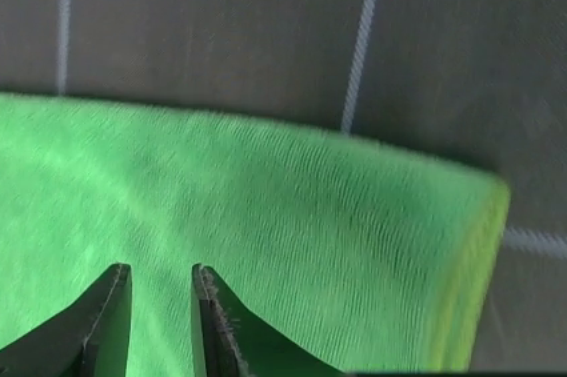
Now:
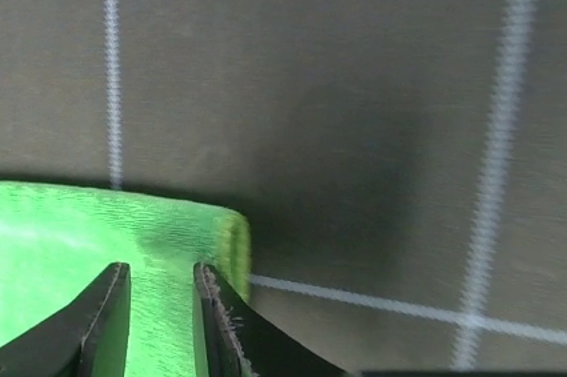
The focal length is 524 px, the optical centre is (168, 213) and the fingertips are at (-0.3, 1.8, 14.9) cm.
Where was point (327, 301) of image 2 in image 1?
out of view
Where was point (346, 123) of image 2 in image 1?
out of view
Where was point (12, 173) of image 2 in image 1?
[202, 101]
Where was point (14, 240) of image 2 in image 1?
[192, 179]
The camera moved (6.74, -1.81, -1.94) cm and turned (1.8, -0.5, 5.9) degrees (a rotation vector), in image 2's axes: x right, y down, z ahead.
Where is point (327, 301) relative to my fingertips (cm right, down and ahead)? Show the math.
Same point in image 1: out of view, so can't triangulate
Depth ~ 14.4 cm
Right of the camera = (x - centre x) * depth / focal length = (327 - 168) * 14.4 / 524 = 4.4 cm
Down from the camera = (y - centre y) * depth / focal length = (301 - 213) * 14.4 / 524 = 2.4 cm
Offset = (right, down, depth) - fingertips = (4.4, 2.4, 14.4) - (-0.3, 1.8, 14.9) = (4.7, 0.6, -0.5) cm
Is that point where the fingertips would close? maybe
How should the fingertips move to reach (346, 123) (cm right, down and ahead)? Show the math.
Same point in image 1: out of view, so can't triangulate
Depth ~ 13.1 cm
Right of the camera = (x - centre x) * depth / focal length = (346 - 168) * 13.1 / 524 = 4.4 cm
Down from the camera = (y - centre y) * depth / focal length = (123 - 213) * 13.1 / 524 = -2.2 cm
Offset = (right, down, depth) - fingertips = (4.4, -2.2, 13.1) - (-0.3, 1.8, 14.9) = (4.7, -4.0, -1.8) cm
Is that point where the fingertips would close? no
